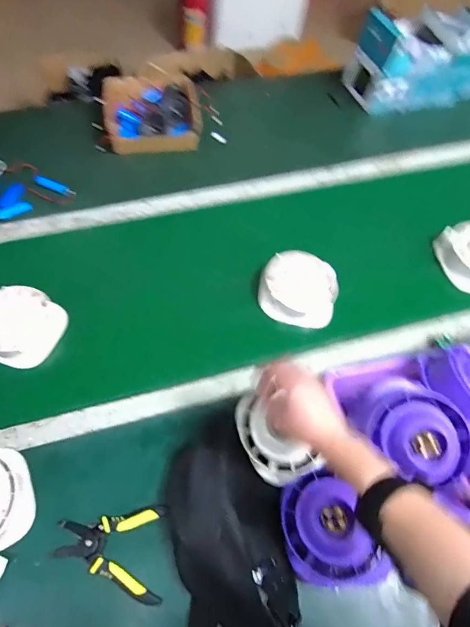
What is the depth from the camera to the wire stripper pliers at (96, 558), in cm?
58.2
